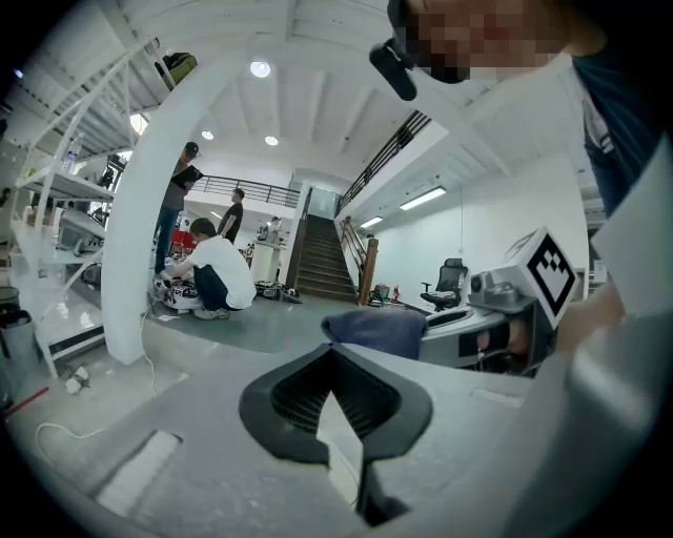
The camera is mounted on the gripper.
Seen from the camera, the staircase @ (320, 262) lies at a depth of 371.9 centimeters.
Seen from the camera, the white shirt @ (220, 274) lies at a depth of 96.0 centimeters.
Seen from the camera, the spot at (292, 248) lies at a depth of 255.3 centimeters.
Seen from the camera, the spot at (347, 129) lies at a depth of 465.2 centimeters.
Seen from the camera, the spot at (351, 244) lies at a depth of 427.1 centimeters.
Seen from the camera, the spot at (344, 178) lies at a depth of 654.2 centimeters.
